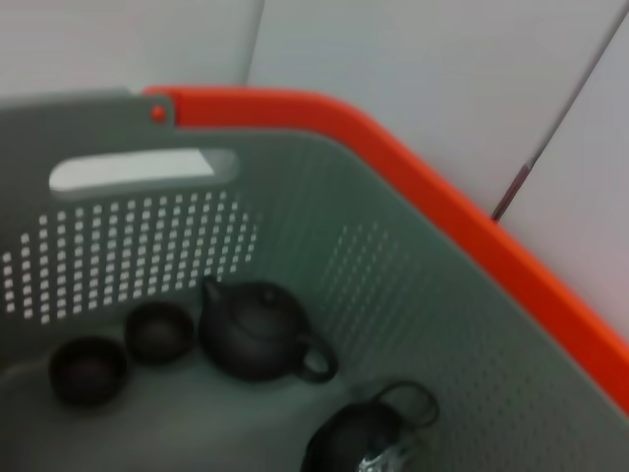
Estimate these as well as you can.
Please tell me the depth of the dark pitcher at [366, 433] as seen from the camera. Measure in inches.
15.4
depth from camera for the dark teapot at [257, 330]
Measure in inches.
16.8
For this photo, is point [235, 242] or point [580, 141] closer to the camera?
point [580, 141]
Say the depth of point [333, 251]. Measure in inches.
17.7
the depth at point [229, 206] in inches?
16.5
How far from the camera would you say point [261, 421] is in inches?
16.7
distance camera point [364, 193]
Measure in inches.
16.2
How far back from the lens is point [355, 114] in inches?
15.7
